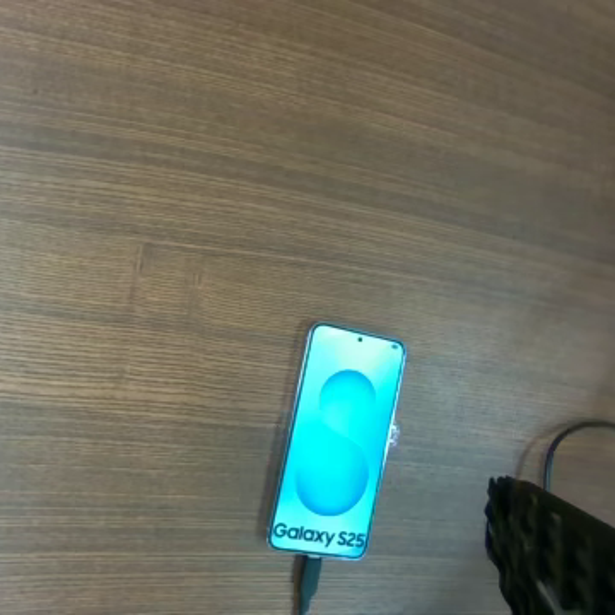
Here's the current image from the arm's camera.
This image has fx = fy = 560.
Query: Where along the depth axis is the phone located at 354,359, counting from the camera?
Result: 36.2cm, roughly.
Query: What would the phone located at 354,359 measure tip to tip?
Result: I'd guess 14.5cm.
